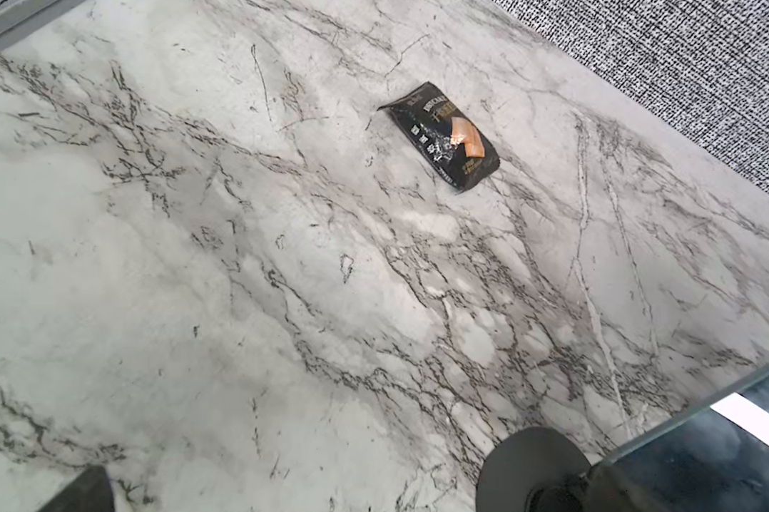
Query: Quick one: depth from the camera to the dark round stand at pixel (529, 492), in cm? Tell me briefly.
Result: Its depth is about 23.0 centimeters.
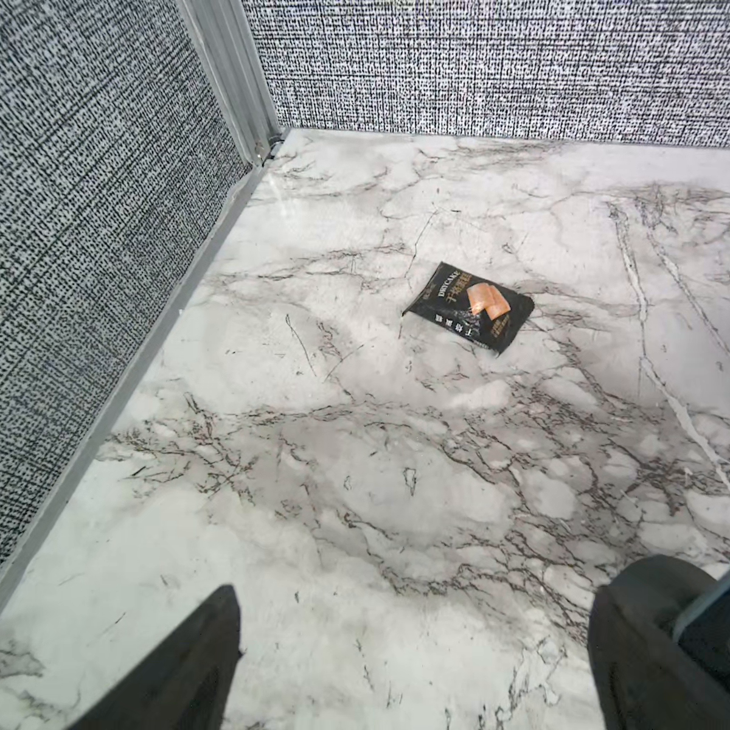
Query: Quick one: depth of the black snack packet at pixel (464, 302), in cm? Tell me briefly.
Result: Its depth is about 27.7 centimeters.
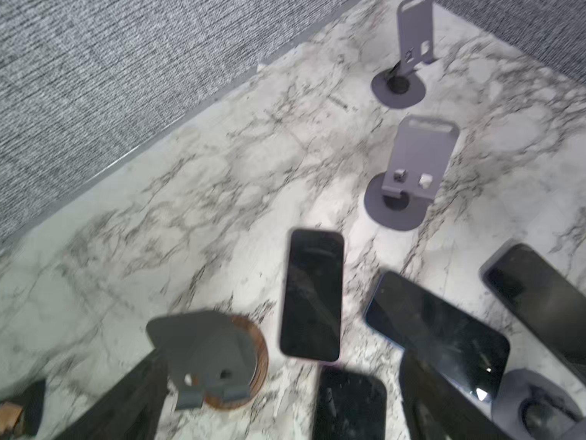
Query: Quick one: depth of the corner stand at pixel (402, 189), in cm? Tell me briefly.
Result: Its depth is about 29.6 centimeters.
